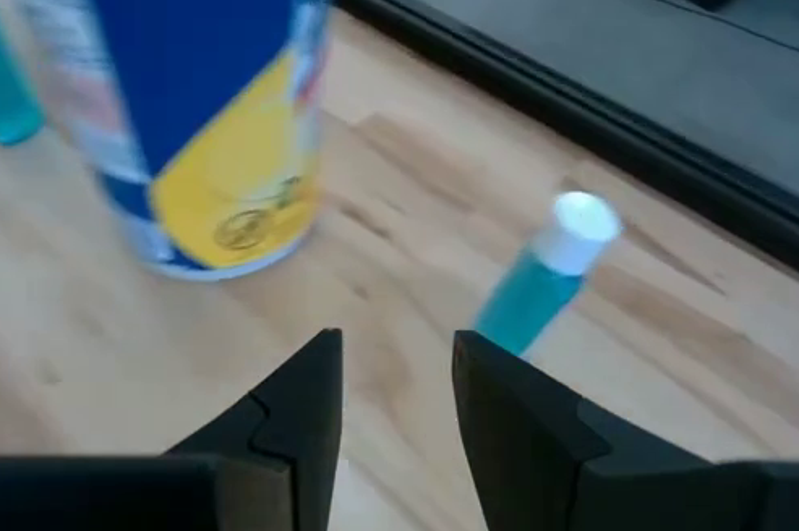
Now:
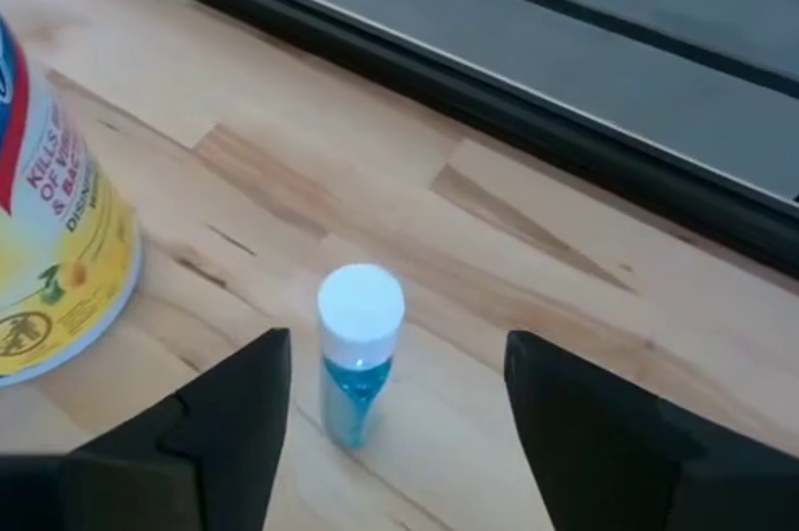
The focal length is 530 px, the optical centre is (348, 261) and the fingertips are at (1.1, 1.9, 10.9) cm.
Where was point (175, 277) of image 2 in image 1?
[344, 226]
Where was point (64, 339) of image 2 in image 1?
[267, 248]
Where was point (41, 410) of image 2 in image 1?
[231, 311]
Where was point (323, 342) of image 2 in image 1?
[546, 245]
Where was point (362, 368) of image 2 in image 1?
[567, 273]
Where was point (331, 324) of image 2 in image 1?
[568, 224]
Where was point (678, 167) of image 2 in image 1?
[761, 198]
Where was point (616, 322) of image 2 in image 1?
[713, 316]
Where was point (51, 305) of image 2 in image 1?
[278, 211]
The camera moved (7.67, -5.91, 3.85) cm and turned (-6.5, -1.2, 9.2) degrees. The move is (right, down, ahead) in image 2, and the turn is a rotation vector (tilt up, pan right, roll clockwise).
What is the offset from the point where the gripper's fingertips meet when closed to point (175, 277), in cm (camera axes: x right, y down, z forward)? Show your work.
Match in image 1: (344, 226)
Lens distortion: small
Without the rotation = (344, 226) rotated by (6.5, 1.2, -9.2) degrees = (345, 165)
Shift in x = 345 - 175 = 170 px
Pixels from centre = 345 - 348 = -3 px
Depth = (focal length · move right - pixels from centre · move ahead) / shift = (530 · 7.67 - (-3) · 3.85) / 170 = (4065.1 - (-11.55)) / 170 = 4076.65 / 170 = 24.0 cm
Right of the camera = (x - centre x) · depth / focal length = (175 - 348) · 24.0 / 530 = -7.8 cm
Down from the camera = (y - centre y) · depth / focal length = (277 - 261) · 24.0 / 530 = 0.7 cm
From the fingertips = (right, down, depth) - fingertips = (-7.8, 0.7, 24.0) - (1.1, 1.9, 10.9) = (-8.9, -1.2, 13.1) cm
Between the fingers? no
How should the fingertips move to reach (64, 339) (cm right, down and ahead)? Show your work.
Match in image 1: (267, 248)
Lens distortion: small
Without the rotation = (267, 248) rotated by (6.5, 1.2, -9.2) degrees = (272, 200)
Shift in x = 272 - 64 = 208 px
Pixels from centre = 272 - 348 = -76 px
Depth = (focal length · move right - pixels from centre · move ahead) / shift = (530 · 7.67 - (-76) · 3.85) / 208 = (4065.1 - (-292.6)) / 208 = 4357.7 / 208 = 21.0 cm
Right of the camera = (x - centre x) · depth / focal length = (64 - 348) · 21.0 / 530 = -11.3 cm
Down from the camera = (y - centre y) · depth / focal length = (339 - 261) · 21.0 / 530 = 3.1 cm
From the fingertips = (right, down, depth) - fingertips = (-11.3, 3.1, 21.0) - (1.1, 1.9, 10.9) = (-12.4, 1.2, 10.1) cm
Between the fingers? no
